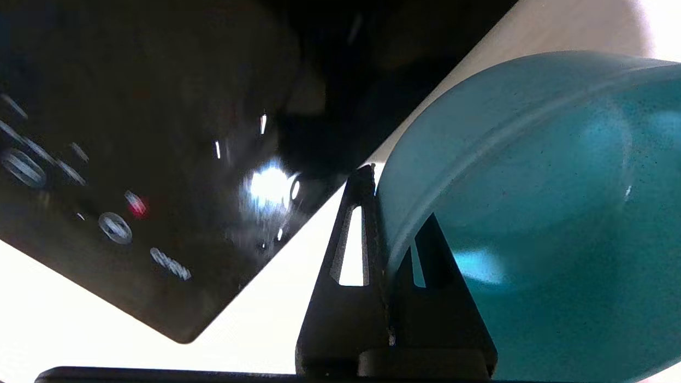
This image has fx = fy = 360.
point 23,112 depth estimate	6 in.
distance from camera to the light blue bowl at 539,212	6 in.
sensor-to-point 288,219 distance	7 in.
point 163,348 compared to point 413,82, nearer	Point 413,82.
distance camera to point 236,136	7 in.
